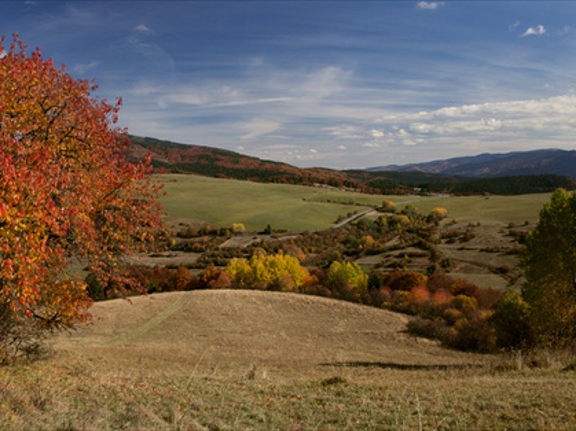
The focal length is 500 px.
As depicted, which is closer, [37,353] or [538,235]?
[37,353]

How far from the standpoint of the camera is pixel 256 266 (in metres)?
67.0

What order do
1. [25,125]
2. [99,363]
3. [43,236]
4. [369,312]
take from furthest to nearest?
1. [369,312]
2. [99,363]
3. [25,125]
4. [43,236]

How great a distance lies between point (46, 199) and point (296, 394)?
9225 millimetres

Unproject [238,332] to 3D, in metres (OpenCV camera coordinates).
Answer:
(-3.84, 9.21, 39.09)

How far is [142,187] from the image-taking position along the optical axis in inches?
764

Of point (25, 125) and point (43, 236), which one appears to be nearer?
point (43, 236)

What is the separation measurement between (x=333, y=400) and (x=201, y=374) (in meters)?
6.76

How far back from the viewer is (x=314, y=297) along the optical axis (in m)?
50.5

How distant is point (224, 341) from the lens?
36.8 metres

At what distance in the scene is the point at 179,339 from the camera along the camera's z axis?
3635 cm

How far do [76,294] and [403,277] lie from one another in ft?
179

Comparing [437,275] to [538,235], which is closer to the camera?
[538,235]

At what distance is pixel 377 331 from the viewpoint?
42.0 meters

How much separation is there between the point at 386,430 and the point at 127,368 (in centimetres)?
1469

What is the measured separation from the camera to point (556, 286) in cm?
3475

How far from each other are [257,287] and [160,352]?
3074 cm

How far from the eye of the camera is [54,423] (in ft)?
28.2

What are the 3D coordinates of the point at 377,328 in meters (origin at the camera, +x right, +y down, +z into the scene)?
(7.77, 9.84, 42.81)

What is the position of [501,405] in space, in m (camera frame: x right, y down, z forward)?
(5.23, 4.67, 11.98)

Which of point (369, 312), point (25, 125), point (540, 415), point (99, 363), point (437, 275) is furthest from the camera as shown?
point (437, 275)

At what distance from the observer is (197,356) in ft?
103

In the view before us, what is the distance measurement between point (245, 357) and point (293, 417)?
21.6 meters
